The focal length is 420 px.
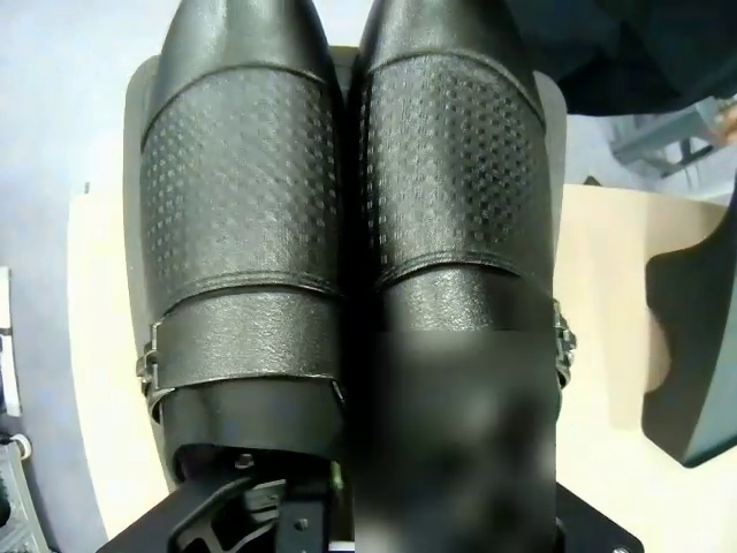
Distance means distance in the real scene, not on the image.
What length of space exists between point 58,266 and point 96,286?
1.107 m

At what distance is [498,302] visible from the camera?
4.67 inches

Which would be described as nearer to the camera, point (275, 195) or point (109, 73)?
point (275, 195)

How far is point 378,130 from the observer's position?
0.125 m

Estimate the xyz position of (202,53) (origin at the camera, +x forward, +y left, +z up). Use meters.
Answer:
(0.111, 0.052, 0.072)

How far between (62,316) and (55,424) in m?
0.372

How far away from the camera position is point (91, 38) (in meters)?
1.052

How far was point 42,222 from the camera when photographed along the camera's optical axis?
3.435 ft

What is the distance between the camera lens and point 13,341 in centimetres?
102.6

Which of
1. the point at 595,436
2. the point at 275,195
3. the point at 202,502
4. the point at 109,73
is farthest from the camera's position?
the point at 109,73

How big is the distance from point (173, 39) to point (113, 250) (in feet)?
0.674

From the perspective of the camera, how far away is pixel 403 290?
0.384ft

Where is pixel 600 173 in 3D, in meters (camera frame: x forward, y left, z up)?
(1.274, -0.814, 0.383)

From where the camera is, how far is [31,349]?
3.418 ft

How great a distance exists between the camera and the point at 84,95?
105.8cm

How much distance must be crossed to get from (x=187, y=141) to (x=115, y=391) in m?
0.237

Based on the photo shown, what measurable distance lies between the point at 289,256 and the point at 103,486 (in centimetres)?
29.9

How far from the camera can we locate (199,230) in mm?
116

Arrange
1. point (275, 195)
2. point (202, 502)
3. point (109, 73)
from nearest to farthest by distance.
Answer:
1. point (202, 502)
2. point (275, 195)
3. point (109, 73)

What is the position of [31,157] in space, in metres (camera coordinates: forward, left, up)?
(1.033, 1.134, 0.423)

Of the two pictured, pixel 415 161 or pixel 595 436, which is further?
pixel 595 436
